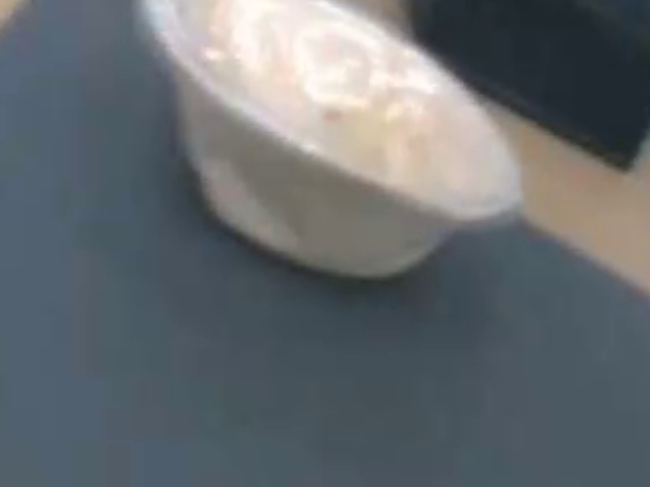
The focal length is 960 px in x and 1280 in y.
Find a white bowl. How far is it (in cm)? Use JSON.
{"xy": [321, 158], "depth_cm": 41.5}
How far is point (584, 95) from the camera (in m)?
0.760
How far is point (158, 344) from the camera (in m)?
0.395
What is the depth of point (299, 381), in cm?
42.5
